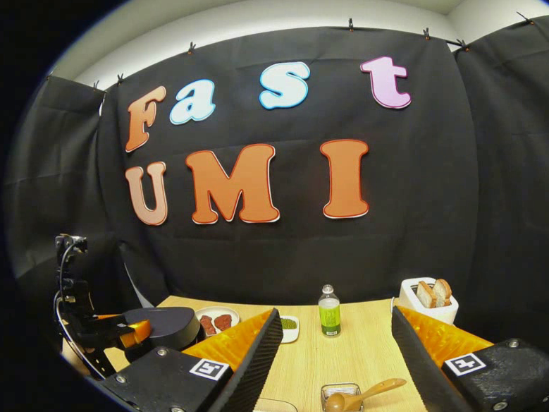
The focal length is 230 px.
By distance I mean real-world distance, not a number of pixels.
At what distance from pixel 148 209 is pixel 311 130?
2.740 ft

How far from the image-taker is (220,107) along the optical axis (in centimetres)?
83.9

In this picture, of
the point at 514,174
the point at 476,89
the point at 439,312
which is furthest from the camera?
the point at 476,89

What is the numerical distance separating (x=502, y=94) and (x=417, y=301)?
935 mm

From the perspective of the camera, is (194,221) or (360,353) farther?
(194,221)

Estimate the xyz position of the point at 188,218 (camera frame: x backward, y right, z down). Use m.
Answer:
(-0.915, -0.370, 0.056)

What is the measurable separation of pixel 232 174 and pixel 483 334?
1297 mm

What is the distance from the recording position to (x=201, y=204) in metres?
0.886

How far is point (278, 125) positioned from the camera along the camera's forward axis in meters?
0.795

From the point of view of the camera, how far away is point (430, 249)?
730mm

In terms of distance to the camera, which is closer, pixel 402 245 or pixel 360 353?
pixel 360 353

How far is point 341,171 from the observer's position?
77.1cm

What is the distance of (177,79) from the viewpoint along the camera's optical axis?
87.1cm

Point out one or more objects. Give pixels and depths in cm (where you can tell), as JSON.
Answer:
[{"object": "table", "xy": [330, 368], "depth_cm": 43.6}, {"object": "wooden spoon", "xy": [366, 395]}]

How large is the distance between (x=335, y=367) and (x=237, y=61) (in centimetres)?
130.1

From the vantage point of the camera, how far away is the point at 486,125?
0.549m

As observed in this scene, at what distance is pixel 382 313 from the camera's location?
0.652 meters

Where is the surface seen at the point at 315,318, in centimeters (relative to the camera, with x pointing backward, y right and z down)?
(-70.8, 12.3, 45.5)
